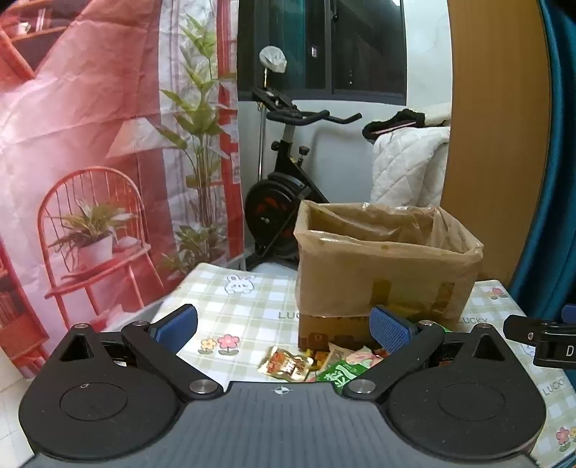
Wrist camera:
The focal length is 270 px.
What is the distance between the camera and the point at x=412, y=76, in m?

1.089m

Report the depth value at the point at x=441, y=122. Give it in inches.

33.4in

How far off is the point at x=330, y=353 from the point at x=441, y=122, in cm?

93.3cm

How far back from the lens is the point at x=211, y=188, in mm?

1150mm

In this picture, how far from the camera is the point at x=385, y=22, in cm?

111.2cm

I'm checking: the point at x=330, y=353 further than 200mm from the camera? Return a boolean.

True

